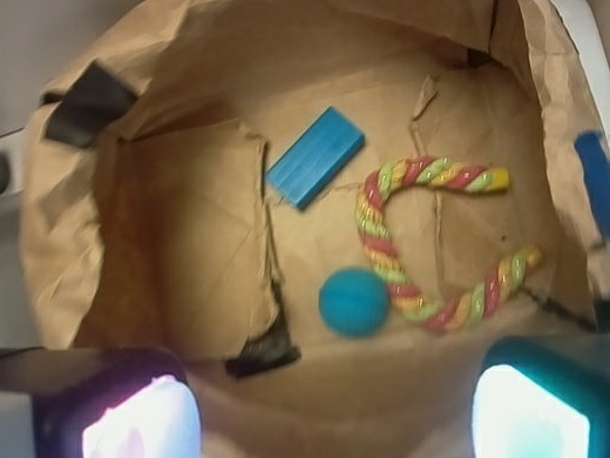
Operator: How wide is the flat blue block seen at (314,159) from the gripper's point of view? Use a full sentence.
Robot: The flat blue block seen at (314,159) measures 3.2 centimetres across.
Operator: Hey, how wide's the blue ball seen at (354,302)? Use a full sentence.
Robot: A grasp on the blue ball seen at (354,302) requires a jaw opening of about 4.0 centimetres.
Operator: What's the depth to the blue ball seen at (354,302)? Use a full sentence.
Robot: In camera coordinates, the blue ball seen at (354,302) has a depth of 21.3 centimetres.
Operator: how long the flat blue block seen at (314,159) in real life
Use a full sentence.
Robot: At its longest, the flat blue block seen at (314,159) measures roughly 6.2 centimetres.
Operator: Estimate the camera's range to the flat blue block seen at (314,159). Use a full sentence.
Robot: The flat blue block seen at (314,159) is at a depth of 23.8 centimetres.
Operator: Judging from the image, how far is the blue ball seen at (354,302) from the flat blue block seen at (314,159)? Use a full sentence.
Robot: The estimated distance from the flat blue block seen at (314,159) to the blue ball seen at (354,302) is 9.0 centimetres.
